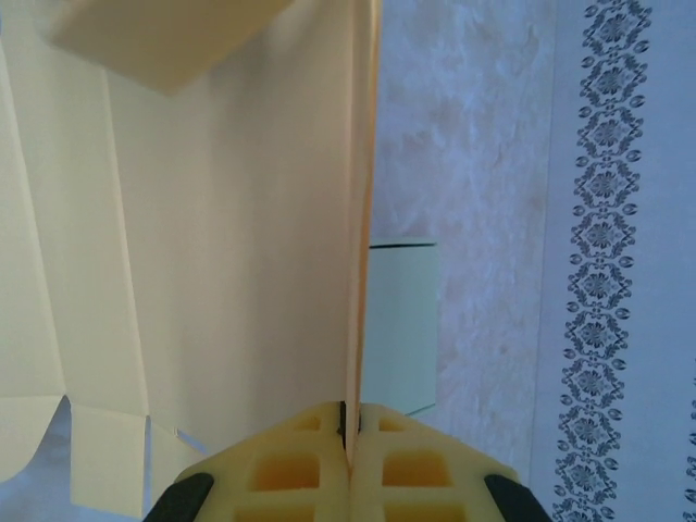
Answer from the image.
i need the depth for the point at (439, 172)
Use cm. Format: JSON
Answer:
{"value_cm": 42.1}
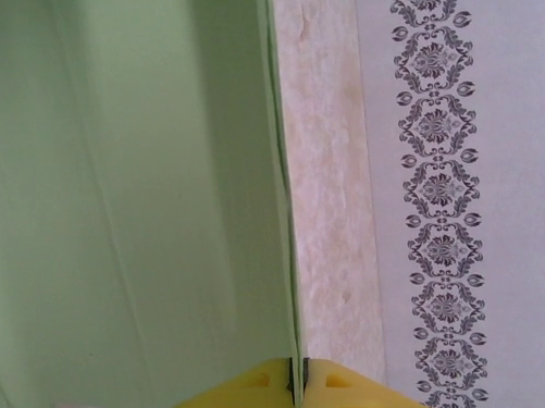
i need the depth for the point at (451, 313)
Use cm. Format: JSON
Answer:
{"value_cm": 41.1}
